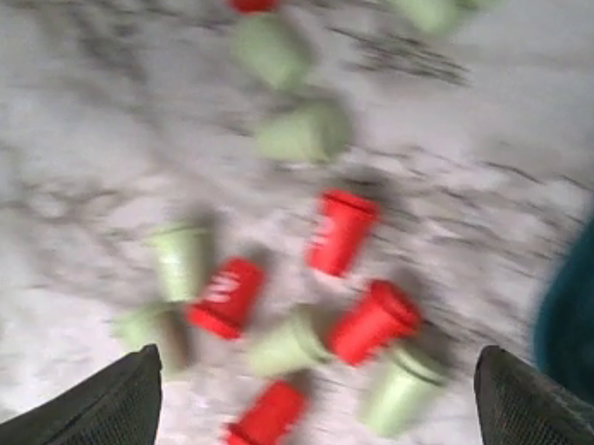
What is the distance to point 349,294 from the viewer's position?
374mm

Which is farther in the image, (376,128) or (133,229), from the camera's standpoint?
(133,229)

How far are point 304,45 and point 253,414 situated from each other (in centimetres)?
22.1

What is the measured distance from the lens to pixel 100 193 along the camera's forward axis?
0.44 m

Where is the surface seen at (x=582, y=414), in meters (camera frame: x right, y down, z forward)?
(0.044, 0.030, 0.100)

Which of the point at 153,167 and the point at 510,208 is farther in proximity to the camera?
the point at 153,167

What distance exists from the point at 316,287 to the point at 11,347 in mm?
211

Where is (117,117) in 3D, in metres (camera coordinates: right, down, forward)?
(-0.116, -0.067, 0.453)

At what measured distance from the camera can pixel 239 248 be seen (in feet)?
1.32

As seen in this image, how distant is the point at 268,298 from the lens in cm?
38.9

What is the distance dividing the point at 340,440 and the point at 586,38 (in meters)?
0.25

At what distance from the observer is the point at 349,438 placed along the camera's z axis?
35.6cm

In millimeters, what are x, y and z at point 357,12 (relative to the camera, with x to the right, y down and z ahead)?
(37, -124, 412)

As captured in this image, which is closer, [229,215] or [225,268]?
[225,268]

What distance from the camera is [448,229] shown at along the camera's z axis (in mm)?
364

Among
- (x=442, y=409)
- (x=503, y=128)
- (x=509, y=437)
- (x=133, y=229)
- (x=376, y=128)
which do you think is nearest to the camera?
(x=509, y=437)

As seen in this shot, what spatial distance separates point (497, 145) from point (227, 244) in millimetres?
164

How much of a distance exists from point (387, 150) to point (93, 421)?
0.997ft

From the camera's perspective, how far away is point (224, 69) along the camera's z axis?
434 mm

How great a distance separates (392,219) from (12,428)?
297 millimetres

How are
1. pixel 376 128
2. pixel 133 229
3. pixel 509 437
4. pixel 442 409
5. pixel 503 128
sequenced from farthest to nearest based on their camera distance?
1. pixel 133 229
2. pixel 376 128
3. pixel 503 128
4. pixel 442 409
5. pixel 509 437

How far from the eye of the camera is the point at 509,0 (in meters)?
0.38

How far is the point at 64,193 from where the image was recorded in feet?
1.49
